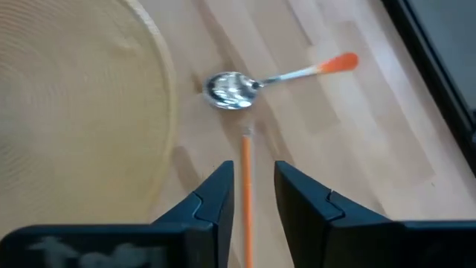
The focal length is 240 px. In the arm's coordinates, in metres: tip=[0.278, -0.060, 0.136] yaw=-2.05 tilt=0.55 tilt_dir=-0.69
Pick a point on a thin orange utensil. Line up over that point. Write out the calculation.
Thin orange utensil: at (247, 137)
Going straight down, the gripper lands at: (228, 175)
Offset right in the image ≈ 0.021 m
Offset up in the image ≈ 0.040 m
Image right, in the arm's axes = (cos(yaw), sin(yaw)) = (cos(-2.05), sin(-2.05)) = (-0.461, -0.887)
Image up, in the arm's axes = (-sin(yaw), cos(yaw)) = (0.887, -0.461)
Move = offset right × image right + offset up × image up = 0.021 × (-0.461, -0.887) + 0.040 × (0.887, -0.461) = (0.026, -0.037) m
New position = tip + move = (0.278, -0.060) + (0.026, -0.037) = (0.304, -0.097) m
Length of the move = √(0.026² + (-0.037)²) = 0.045 m
Lined up already (within 0.02 m)? 0.045 ≥ 0.02, so no
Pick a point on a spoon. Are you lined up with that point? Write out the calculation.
Spoon: at (230, 88)
Going straight down, the gripper lands at: (228, 175)
Offset right in the image ≈ 0.001 m
Offset up in the image ≈ 0.087 m
Image right, in the arm's axes = (cos(yaw), sin(yaw)) = (cos(-2.05), sin(-2.05)) = (-0.461, -0.887)
Image up, in the arm's axes = (-sin(yaw), cos(yaw)) = (0.887, -0.461)
Move = offset right × image right + offset up × image up = 0.001 × (-0.461, -0.887) + 0.087 × (0.887, -0.461) = (0.077, -0.041) m
New position = tip + move = (0.278, -0.060) + (0.077, -0.041) = (0.355, -0.101) m
Length of the move = √(0.077² + (-0.041)²) = 0.087 m
Lined up (within 0.02 m)? 0.087 ≥ 0.02, so no
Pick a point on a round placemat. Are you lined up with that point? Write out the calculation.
Round placemat: at (88, 107)
Going straight down, the gripper lands at: (228, 175)
Offset right in the image ≈ -0.140 m
Offset up in the image ≈ 0.065 m
Image right, in the arm's axes = (cos(yaw), sin(yaw)) = (cos(-2.05), sin(-2.05)) = (-0.461, -0.887)
Image up, in the arm's axes = (-sin(yaw), cos(yaw)) = (0.887, -0.461)
Move = offset right × image right + offset up × image up = -0.140 × (-0.461, -0.887) + 0.065 × (0.887, -0.461) = (0.122, 0.094) m
New position = tip + move = (0.278, -0.060) + (0.122, 0.094) = (0.400, 0.034) m
Length of the move = √(0.122² + 0.094²) = 0.154 m
Lined up (within 0.02 m)? 0.154 ≥ 0.02, so no
